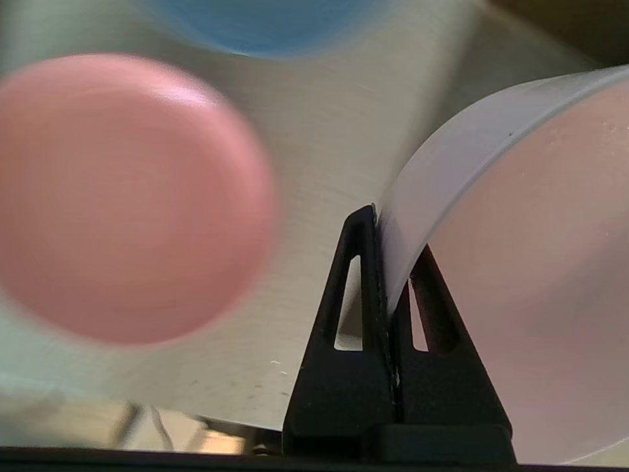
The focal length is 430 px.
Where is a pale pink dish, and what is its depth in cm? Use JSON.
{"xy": [105, 185], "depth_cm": 29.9}
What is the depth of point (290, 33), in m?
0.296
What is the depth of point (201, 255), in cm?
32.8
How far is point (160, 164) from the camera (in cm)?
30.4
